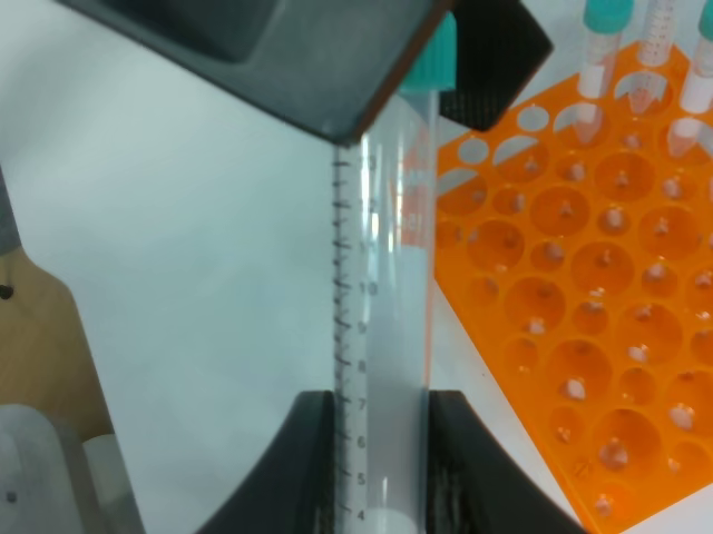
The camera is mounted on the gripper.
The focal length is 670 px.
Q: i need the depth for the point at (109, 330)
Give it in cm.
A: Approx. 35.2 centimeters
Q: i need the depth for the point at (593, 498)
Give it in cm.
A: Approx. 25.3 centimeters
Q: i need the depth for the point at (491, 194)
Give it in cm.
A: Approx. 29.0 centimeters
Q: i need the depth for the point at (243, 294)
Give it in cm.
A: Approx. 34.5 centimeters
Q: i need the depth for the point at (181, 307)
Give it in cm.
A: Approx. 34.9 centimeters
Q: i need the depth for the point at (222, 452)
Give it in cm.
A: Approx. 32.1 centimeters
